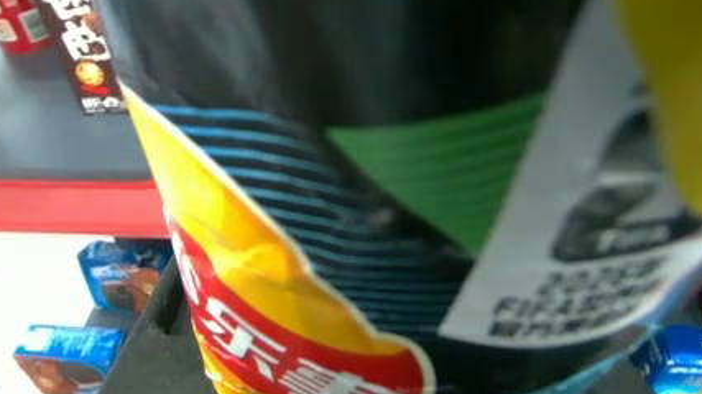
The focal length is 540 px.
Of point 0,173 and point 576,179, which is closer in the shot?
point 576,179

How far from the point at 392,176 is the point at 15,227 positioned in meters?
0.406

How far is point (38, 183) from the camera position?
0.352 metres

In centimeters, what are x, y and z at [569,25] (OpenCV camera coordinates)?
(1.3, -1.0, 3.3)

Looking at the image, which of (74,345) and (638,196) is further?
(74,345)

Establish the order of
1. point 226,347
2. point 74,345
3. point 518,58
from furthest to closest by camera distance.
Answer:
point 74,345
point 226,347
point 518,58

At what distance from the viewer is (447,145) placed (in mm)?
38

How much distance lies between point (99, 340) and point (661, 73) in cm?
66.9

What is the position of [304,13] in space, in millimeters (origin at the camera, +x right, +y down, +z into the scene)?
(-3, -11, 33)

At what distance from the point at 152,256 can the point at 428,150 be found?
665 millimetres

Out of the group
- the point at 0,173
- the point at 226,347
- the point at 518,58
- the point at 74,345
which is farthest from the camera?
the point at 74,345

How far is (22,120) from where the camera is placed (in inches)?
15.66

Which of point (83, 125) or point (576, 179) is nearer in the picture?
point (576, 179)

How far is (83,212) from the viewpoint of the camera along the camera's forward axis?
35.9 cm

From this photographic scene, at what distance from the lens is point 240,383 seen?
0.062 meters

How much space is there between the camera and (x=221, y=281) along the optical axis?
0.051 metres

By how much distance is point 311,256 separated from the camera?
4.6 cm

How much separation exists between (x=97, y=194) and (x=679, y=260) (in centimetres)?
36.5

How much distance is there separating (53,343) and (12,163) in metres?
0.332

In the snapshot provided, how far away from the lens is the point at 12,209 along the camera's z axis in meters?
0.360

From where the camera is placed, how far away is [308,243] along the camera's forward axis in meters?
0.045

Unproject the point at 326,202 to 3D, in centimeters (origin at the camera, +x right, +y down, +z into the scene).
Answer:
(-0.2, 0.0, 4.2)
